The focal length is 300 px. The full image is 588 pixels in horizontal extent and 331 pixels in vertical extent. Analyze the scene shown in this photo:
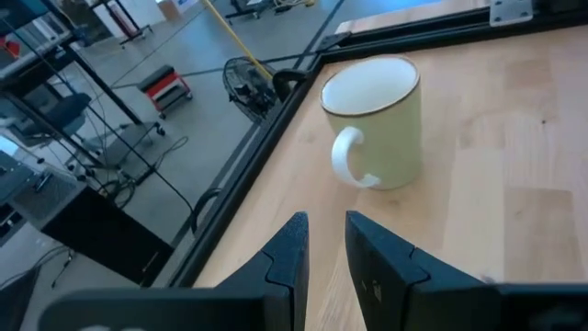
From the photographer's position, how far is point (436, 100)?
1.313 ft

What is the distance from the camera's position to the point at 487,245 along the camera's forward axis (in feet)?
0.84

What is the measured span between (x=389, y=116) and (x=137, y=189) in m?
2.35

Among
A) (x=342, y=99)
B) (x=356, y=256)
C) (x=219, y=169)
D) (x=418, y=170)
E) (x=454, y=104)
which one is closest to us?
(x=356, y=256)

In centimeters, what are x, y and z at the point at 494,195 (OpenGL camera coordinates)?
(19.0, -2.6, -28.2)

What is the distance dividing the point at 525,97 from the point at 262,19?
4.15m

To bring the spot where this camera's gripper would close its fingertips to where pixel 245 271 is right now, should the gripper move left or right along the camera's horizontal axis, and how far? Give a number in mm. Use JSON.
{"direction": "left", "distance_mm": 21}

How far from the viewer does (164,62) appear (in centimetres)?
431.7

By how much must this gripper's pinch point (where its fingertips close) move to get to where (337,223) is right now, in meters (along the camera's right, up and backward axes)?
(0.035, -0.042, -0.219)

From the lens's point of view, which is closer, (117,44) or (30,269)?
(30,269)

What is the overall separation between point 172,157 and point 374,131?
2335 mm

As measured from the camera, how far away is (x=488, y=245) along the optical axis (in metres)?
0.26

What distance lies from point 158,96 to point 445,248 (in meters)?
3.14

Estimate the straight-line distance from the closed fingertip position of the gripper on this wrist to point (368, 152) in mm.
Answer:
189

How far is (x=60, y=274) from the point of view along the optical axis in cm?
187.6

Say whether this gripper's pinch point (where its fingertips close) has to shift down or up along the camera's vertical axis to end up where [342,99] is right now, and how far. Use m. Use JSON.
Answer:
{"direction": "up", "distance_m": 0.084}

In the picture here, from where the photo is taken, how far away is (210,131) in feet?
7.91

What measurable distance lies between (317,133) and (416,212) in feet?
0.66

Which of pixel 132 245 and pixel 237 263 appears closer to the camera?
pixel 237 263

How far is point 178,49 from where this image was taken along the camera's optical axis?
452.6 cm

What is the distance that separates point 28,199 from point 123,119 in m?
1.74

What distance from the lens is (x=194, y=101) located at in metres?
2.94

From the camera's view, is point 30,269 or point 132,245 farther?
point 30,269

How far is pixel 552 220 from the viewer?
0.817ft

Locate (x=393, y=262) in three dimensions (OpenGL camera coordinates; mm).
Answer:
(22, -21, -67)

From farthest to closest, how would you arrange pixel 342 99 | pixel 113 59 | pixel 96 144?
pixel 113 59 > pixel 96 144 > pixel 342 99

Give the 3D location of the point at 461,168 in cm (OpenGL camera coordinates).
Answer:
(17.6, 0.0, -31.5)
